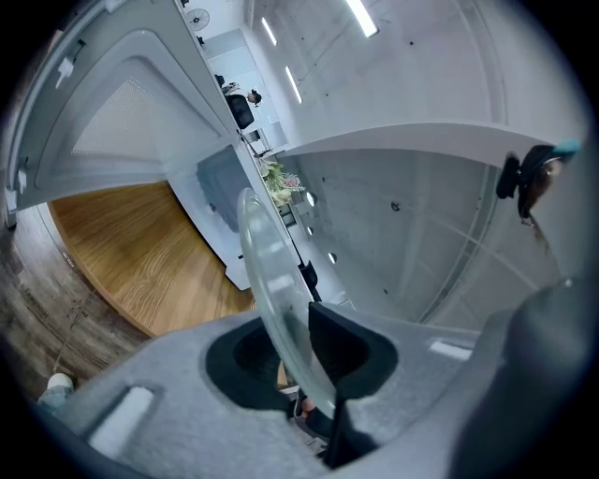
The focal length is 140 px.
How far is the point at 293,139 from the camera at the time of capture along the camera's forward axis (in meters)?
4.370

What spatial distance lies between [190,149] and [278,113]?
17.096 feet

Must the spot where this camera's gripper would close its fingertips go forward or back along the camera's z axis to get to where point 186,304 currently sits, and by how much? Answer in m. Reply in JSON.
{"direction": "forward", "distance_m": 0.115}

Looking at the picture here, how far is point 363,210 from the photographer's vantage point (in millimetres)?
3339

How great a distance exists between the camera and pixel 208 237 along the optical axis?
371 mm

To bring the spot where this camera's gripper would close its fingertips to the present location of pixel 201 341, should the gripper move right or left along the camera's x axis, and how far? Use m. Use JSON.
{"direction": "left", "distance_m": 0.056}

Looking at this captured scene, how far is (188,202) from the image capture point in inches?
12.44

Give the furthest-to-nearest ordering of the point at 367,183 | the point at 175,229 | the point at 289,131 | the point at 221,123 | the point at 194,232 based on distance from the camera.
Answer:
the point at 289,131 > the point at 367,183 > the point at 194,232 > the point at 175,229 > the point at 221,123

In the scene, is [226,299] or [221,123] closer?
[221,123]

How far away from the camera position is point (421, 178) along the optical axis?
5.428 ft

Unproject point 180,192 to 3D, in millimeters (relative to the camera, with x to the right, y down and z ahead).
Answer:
(-311, -116, 298)

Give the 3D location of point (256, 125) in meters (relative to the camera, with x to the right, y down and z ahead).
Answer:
(-1.327, -3.530, 3.725)

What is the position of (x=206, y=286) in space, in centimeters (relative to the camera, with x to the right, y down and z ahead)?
(-23.6, 12.9, 31.3)

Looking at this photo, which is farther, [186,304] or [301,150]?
[301,150]

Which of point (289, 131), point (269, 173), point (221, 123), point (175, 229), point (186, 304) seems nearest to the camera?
point (221, 123)

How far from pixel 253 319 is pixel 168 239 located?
316 mm

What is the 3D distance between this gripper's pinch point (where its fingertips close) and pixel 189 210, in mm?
390

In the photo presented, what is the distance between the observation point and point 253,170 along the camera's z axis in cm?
33.4

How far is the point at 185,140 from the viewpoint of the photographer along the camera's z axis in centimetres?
18.4

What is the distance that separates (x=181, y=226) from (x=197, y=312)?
21.9 cm

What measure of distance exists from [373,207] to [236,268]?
327.3 centimetres

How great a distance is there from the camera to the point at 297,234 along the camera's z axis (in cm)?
581.7

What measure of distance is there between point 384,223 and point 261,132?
4562 millimetres

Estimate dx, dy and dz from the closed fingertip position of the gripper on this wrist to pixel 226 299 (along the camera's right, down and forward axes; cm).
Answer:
(-22.0, 13.3, 25.6)

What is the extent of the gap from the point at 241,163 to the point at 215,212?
23.6 cm

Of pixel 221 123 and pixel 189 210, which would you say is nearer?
pixel 221 123

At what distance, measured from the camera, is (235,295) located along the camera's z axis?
427mm
